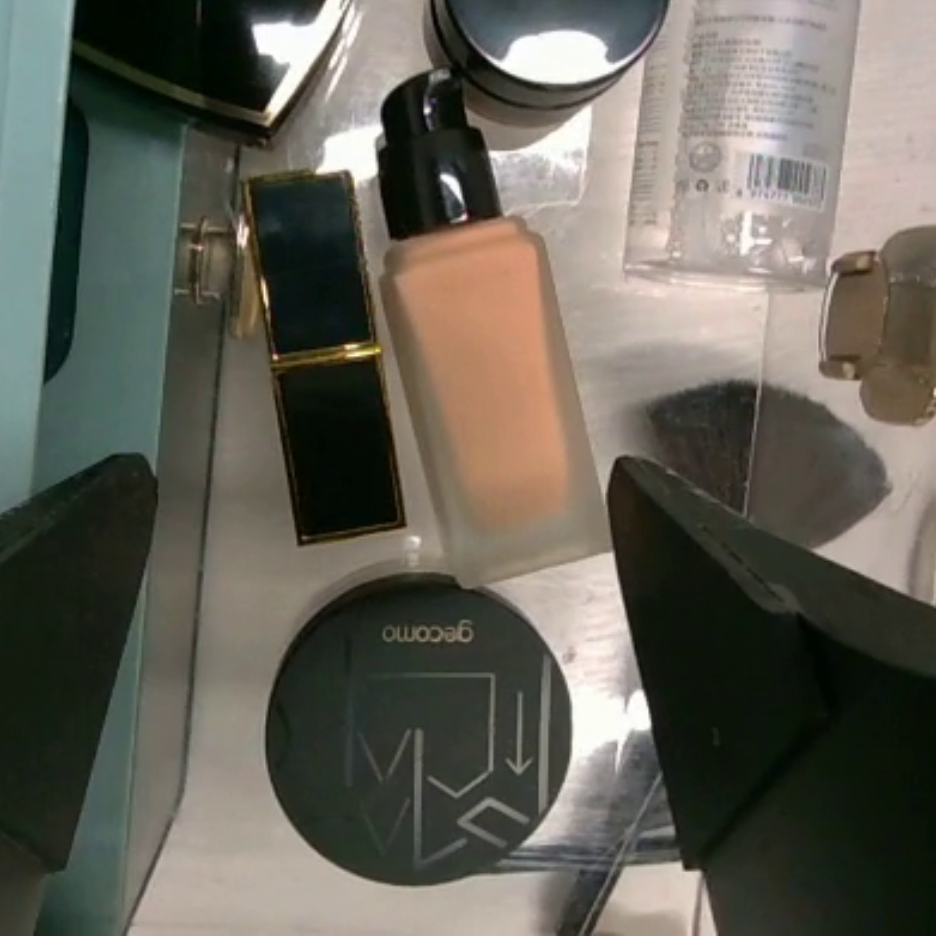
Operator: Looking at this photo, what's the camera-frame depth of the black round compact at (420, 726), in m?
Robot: approx. 0.185 meters
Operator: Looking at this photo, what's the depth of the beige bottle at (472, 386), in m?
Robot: approx. 0.181 meters
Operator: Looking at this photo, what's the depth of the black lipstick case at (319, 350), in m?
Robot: approx. 0.186 meters
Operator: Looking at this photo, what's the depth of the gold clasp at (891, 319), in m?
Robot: approx. 0.173 meters
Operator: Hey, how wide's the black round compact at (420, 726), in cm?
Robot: approx. 6.1 centimeters
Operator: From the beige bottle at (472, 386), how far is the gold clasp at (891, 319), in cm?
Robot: approx. 7.9 centimeters
